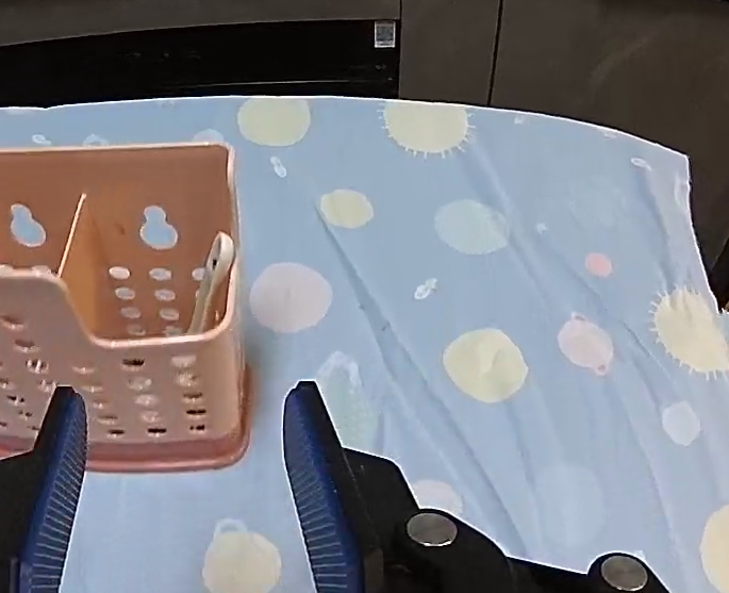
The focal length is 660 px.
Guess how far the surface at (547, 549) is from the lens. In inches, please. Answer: 11.3 in
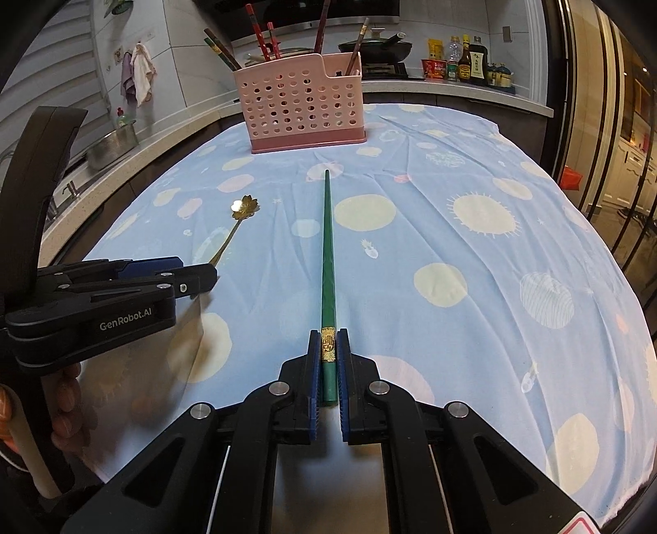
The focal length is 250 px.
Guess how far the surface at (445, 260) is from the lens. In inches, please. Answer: 6.2 in
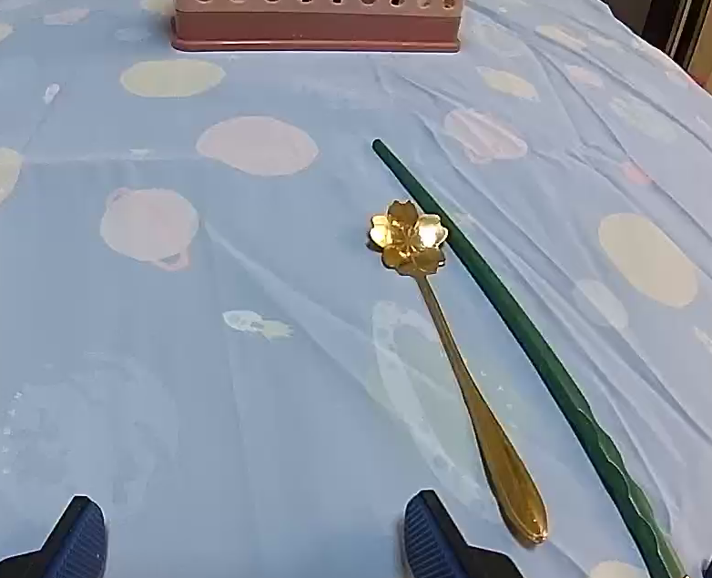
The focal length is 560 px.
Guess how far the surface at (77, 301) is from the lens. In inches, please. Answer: 6.2 in
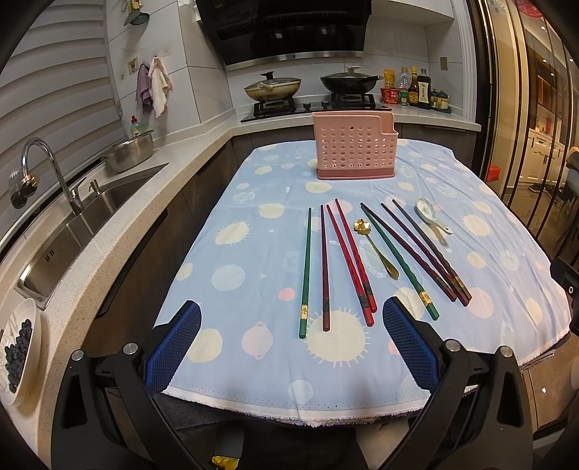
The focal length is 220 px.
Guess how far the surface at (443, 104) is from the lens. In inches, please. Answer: 36.9 in
